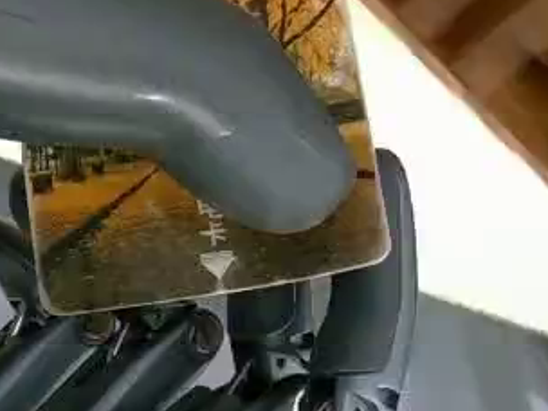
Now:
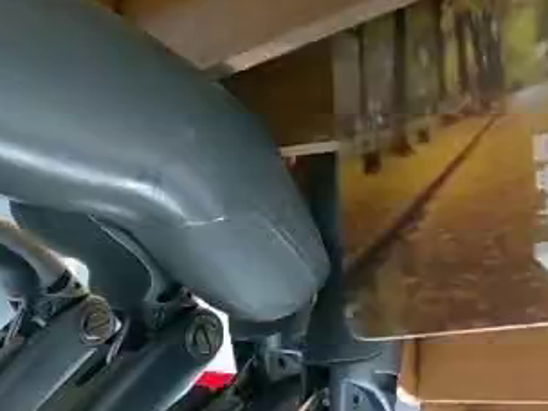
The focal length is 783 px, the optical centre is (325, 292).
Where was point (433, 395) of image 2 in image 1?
out of view
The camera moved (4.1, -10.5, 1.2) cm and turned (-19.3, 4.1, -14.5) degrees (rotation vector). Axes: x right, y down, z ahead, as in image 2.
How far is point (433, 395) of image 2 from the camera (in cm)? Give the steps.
In image 1: out of view, so can't triangulate
Estimated depth ≈ 17.7 cm
